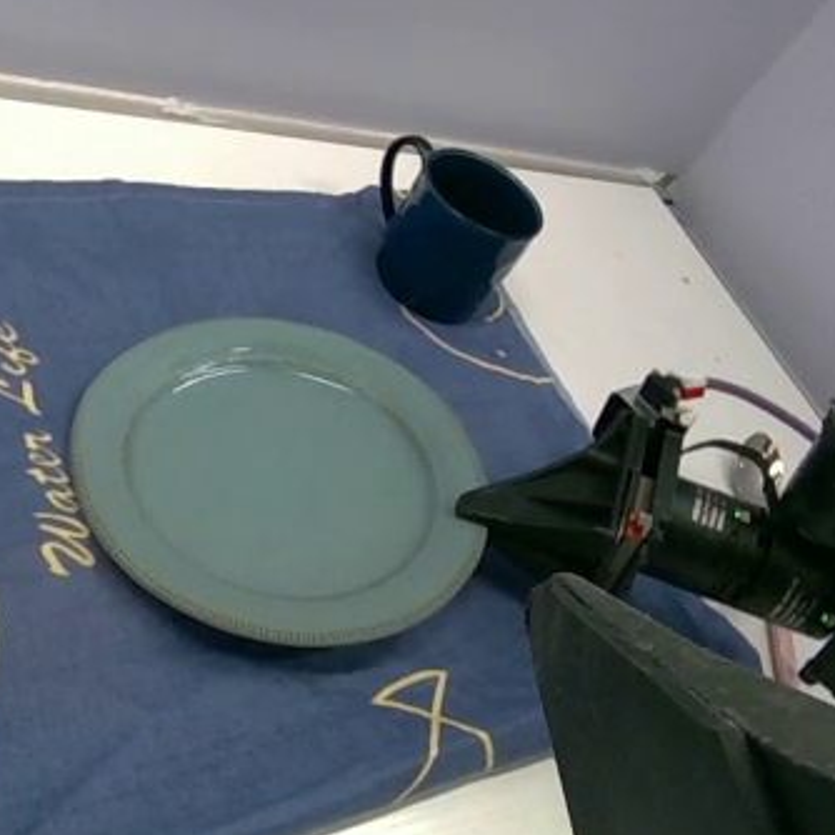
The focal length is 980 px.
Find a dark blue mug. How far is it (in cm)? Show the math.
Location: (468, 191)
Opposite edges: (387, 289), (486, 160)
Size in the image = √((486 - 387)² + (289 - 160)²) = 163 px
Physical size ≈ 11.2 cm
Depth = focal length × physical size / size in the image = 980 × 11.2 / 163 = 67.3 cm
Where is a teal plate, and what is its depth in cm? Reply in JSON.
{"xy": [273, 478], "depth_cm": 52.6}
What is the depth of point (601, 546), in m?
0.499
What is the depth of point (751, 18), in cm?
85.1
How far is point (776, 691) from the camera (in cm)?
9.7
